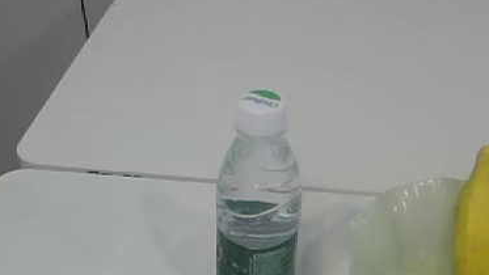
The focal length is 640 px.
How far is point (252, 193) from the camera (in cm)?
40.5
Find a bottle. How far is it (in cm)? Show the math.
Location: (258, 228)
Edges: (216, 203), (300, 207)
Apparent size = √((300 - 216)² + (207 - 203)²) = 84 px
Actual size ≈ 5.5 cm
Depth = focal length × actual size / apparent size = 640 × 5.5 / 84 = 41.9 cm
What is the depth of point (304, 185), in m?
0.62
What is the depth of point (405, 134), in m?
0.70
